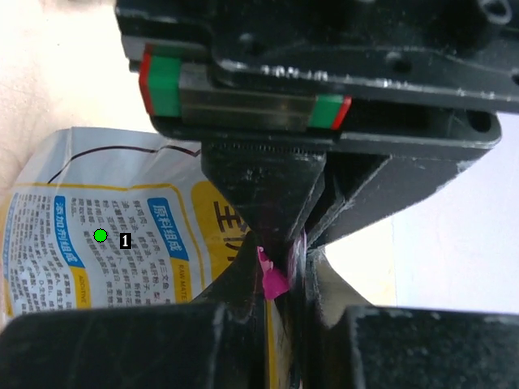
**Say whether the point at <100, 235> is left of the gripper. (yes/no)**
yes

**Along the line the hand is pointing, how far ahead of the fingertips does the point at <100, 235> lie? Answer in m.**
0.020 m

